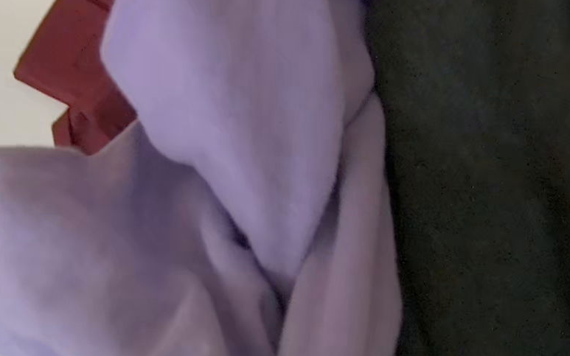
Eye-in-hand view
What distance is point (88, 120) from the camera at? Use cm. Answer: Roughly 24.9 cm from the viewpoint.
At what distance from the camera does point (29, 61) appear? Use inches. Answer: Somewhere near 10.2 in.
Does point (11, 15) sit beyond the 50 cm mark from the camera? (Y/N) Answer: N.
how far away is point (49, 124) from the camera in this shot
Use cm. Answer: Somewhere near 25.8 cm.
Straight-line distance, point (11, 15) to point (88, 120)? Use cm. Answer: That's roughly 7.9 cm.
